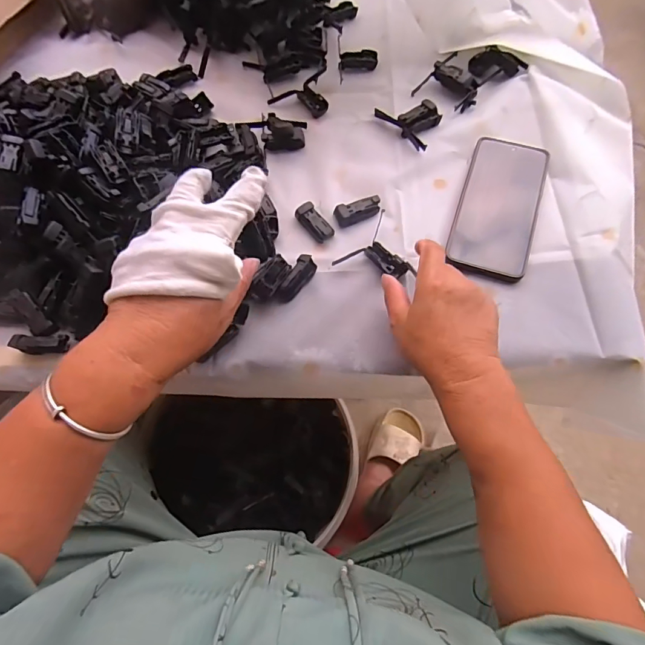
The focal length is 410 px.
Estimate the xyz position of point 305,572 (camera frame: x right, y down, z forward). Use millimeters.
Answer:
(-14, 203, 332)

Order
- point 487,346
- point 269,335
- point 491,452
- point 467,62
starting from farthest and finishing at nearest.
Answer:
point 467,62 → point 269,335 → point 487,346 → point 491,452

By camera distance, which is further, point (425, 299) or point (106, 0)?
point (106, 0)

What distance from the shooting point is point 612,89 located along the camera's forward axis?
1.607ft

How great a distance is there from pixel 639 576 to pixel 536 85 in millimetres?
857

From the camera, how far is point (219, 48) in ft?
1.728

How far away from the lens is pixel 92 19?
1.802 ft

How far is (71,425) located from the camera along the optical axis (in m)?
0.239

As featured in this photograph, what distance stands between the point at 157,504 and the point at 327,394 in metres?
0.237

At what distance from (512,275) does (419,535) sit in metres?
0.288

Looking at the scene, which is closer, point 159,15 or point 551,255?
point 551,255

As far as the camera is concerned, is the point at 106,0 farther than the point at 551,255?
Yes

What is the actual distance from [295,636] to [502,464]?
0.541 ft

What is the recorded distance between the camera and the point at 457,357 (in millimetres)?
300

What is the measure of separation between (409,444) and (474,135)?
543 millimetres

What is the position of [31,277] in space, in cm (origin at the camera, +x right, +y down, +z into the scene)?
(-27.8, -4.3, 38.9)

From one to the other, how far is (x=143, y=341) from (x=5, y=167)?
0.278m

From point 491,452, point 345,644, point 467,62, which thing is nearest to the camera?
point 345,644

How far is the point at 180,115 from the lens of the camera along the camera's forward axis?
465 millimetres

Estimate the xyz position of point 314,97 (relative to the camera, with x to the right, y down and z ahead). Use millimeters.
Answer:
(-10, -269, 487)

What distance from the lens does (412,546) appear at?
0.432m

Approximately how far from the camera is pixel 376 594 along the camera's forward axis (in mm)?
331

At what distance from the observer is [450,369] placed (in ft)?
0.981
